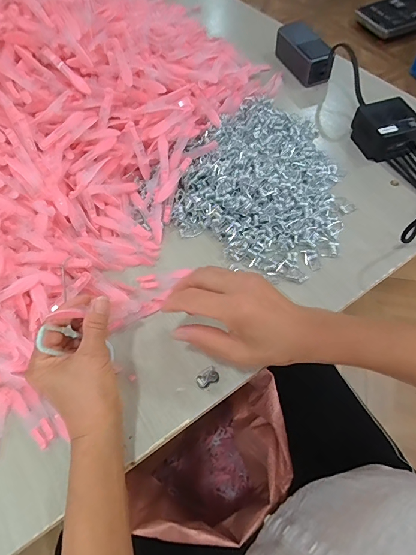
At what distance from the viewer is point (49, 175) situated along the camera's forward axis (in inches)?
17.18

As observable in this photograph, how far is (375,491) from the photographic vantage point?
31.0 centimetres

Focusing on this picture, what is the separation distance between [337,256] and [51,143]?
399mm

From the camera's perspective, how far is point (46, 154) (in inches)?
17.44

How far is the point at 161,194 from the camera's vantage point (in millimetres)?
475

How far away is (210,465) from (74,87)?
2.776 ft

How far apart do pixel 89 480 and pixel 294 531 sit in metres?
0.23

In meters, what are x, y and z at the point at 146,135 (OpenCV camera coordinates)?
(-0.086, -0.199, 0.482)

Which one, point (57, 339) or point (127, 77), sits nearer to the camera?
point (57, 339)

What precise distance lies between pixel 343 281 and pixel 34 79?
0.48 metres

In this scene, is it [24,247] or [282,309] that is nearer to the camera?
[282,309]

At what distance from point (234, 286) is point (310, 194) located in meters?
0.25

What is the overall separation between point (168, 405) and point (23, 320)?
19.8 cm

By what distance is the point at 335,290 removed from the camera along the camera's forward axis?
421mm

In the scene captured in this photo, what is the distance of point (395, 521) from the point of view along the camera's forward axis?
0.840 ft

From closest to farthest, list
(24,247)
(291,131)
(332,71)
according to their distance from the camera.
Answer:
(24,247)
(291,131)
(332,71)

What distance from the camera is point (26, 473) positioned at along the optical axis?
0.35 metres

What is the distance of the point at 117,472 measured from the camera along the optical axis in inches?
11.70

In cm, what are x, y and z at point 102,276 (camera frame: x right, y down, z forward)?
(-13.7, -0.1, 44.8)

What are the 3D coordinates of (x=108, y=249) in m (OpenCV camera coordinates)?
(-0.129, -0.037, 0.449)

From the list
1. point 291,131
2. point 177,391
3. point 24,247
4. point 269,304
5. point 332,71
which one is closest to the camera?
point 269,304

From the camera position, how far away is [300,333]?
0.29 m

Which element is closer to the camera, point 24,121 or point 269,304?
point 269,304
